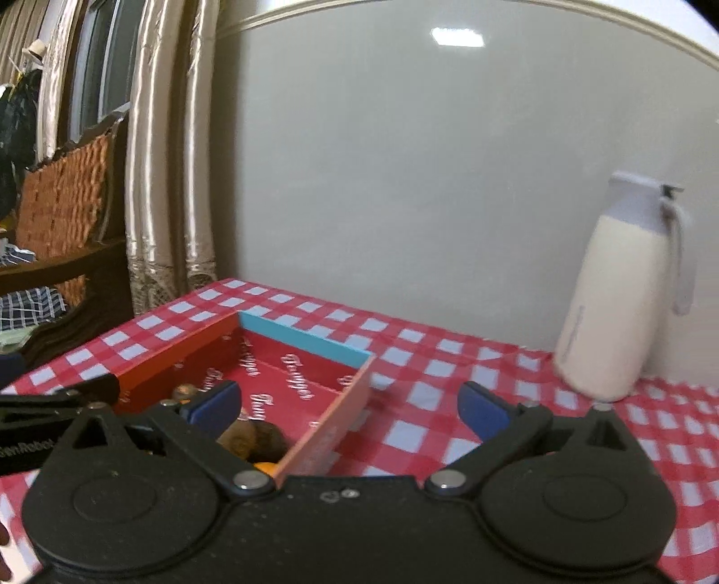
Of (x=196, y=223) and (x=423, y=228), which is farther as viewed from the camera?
(x=196, y=223)

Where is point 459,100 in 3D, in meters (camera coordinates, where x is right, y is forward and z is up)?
(0.156, 0.394, 0.291)

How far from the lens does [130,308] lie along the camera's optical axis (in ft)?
2.263

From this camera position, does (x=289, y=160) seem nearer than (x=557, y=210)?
No

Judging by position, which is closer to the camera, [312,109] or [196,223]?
[312,109]

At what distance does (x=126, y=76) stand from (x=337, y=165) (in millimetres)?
1412

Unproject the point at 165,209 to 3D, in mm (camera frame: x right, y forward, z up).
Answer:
(-353, 555, 182)

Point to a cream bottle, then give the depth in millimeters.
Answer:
(616, 305), 277 millimeters

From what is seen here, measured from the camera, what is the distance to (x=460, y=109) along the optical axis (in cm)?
39.8

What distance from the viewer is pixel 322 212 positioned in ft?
1.823

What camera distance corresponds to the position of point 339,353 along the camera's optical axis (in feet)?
1.029

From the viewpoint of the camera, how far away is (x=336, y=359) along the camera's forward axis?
0.317 meters

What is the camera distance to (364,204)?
517 millimetres

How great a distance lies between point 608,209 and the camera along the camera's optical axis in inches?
11.09

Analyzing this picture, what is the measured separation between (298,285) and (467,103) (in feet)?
1.429

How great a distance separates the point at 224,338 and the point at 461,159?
391mm

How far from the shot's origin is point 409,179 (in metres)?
0.472

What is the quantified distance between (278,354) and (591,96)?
21.00 inches
